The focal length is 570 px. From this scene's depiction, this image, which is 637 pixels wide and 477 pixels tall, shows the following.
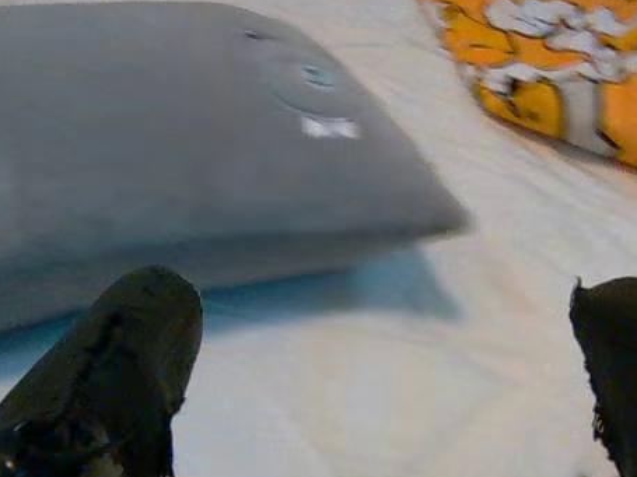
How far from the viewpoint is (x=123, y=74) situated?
0.289 metres

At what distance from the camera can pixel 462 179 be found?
47.1cm

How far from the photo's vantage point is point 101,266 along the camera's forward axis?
270 millimetres

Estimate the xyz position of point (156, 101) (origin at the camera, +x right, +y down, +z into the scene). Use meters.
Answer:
(-0.079, -0.067, 0.283)

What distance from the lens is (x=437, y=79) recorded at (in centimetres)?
61.8

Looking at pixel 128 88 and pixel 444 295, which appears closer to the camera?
pixel 128 88

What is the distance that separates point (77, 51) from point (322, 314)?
197 mm

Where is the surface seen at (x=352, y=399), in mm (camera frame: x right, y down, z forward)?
(18, 88, 308)

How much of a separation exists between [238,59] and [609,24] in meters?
0.648

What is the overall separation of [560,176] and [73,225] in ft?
1.265

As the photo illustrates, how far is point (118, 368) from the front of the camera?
72 millimetres

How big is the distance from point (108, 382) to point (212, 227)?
0.207 m

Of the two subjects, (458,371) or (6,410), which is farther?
(458,371)

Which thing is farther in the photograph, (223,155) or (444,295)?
(444,295)

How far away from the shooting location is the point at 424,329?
34.6 cm

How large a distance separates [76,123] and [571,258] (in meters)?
0.327

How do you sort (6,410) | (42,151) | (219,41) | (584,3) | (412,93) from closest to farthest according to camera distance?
1. (6,410)
2. (42,151)
3. (219,41)
4. (412,93)
5. (584,3)

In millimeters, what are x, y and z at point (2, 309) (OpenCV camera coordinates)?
(-150, 34, 276)

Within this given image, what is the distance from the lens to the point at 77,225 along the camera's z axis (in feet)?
0.851

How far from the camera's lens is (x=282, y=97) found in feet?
0.984

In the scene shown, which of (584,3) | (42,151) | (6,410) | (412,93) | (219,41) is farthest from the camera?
(584,3)

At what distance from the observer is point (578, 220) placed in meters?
0.432

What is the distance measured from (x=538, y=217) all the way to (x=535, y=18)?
1.464 ft
